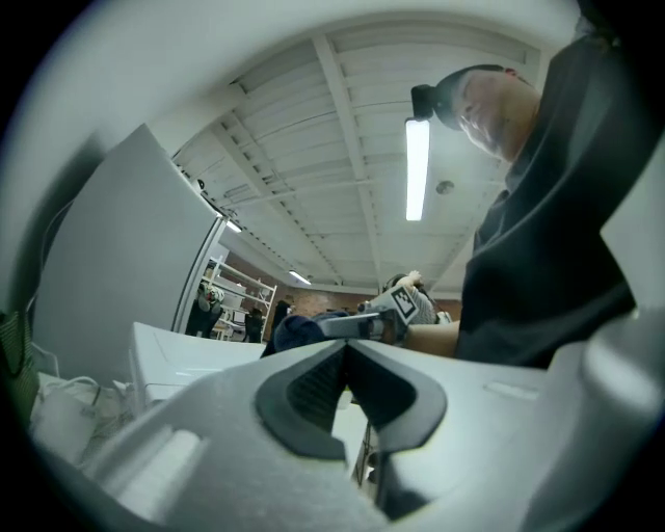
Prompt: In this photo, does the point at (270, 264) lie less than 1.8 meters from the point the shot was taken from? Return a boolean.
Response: False

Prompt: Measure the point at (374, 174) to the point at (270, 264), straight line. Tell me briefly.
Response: Close to 3.39 meters.

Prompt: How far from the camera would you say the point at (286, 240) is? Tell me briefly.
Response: About 3.59 meters.

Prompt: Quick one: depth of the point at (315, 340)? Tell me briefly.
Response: Depth: 0.19 meters.

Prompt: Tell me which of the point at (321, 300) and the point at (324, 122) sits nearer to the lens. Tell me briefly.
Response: Going with the point at (324, 122).

